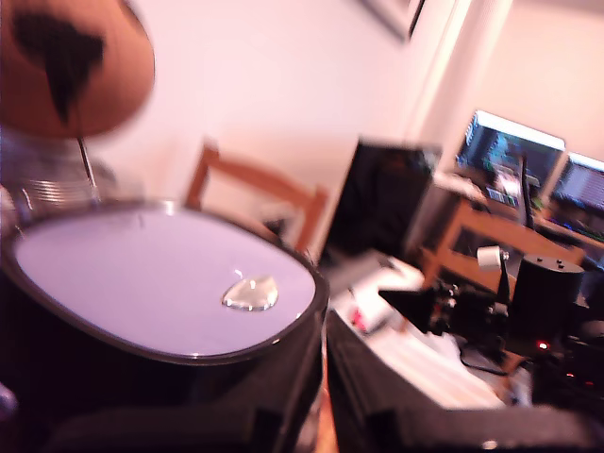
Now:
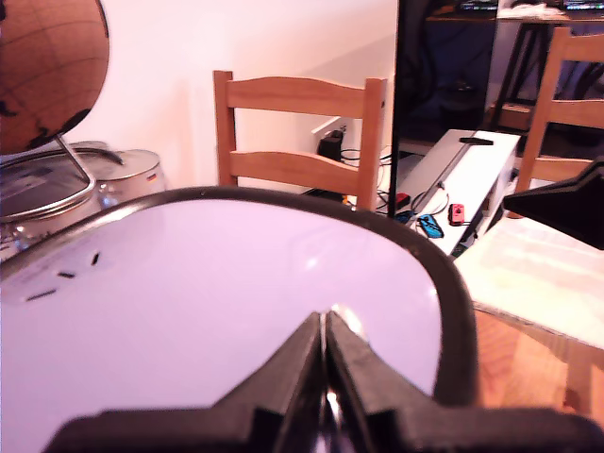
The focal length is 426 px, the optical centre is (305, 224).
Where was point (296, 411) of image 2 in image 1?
on the gripper
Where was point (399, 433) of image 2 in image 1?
on the gripper
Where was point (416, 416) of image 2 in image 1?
on the gripper
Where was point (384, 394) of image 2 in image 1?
on the gripper
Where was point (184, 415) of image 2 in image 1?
on the gripper
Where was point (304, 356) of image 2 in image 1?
on the gripper
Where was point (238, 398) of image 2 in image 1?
on the gripper
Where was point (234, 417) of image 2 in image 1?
on the gripper
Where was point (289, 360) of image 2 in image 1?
on the gripper
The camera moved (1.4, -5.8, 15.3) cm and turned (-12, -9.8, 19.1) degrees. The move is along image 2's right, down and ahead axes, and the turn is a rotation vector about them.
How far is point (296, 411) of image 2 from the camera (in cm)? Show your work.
Same point in image 1: it moves with the camera, so can't triangulate
Estimated depth: about 8.5 cm
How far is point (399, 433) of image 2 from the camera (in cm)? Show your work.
Same point in image 1: it moves with the camera, so can't triangulate
Estimated depth: about 5.3 cm
